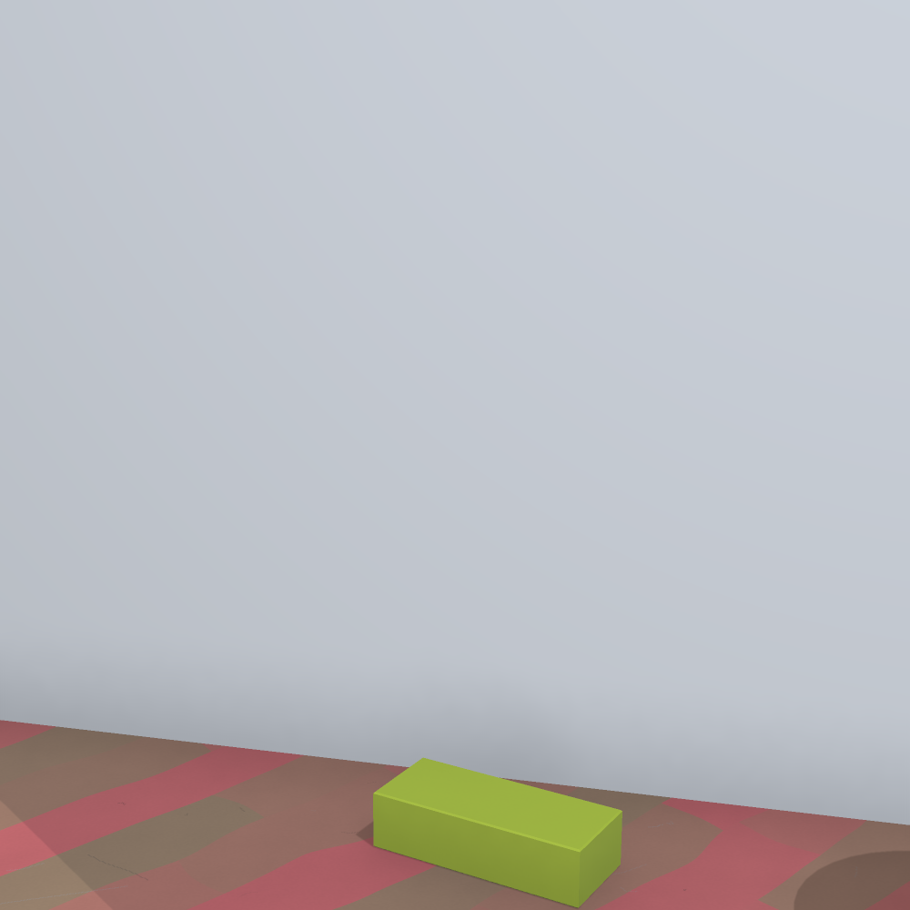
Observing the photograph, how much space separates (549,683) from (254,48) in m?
0.21

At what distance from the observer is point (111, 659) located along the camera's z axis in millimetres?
535

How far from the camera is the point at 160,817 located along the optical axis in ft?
1.58

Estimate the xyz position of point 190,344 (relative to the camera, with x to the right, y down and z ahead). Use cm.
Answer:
(-8.4, -3.5, 49.9)

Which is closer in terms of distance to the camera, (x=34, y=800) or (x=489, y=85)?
(x=489, y=85)

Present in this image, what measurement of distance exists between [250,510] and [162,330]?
0.06 m

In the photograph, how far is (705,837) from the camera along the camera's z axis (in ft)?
1.55

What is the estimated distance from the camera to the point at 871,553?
0.46m

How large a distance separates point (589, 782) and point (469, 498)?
0.10 m

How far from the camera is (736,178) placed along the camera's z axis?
44.5 centimetres

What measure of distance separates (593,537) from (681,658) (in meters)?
0.05

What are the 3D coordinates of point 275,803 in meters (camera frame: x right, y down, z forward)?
(-0.056, 0.109, 0.492)

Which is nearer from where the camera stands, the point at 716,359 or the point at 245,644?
the point at 716,359

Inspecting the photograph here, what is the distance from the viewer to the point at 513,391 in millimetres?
477

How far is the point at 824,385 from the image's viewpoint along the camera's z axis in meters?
0.45

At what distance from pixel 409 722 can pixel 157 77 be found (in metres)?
0.22

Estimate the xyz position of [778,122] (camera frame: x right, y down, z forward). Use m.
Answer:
(0.090, -0.093, 0.439)

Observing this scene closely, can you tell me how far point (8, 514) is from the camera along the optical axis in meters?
0.53

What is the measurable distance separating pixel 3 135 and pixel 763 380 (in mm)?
249

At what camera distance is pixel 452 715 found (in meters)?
0.51

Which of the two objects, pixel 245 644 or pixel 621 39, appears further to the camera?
pixel 245 644
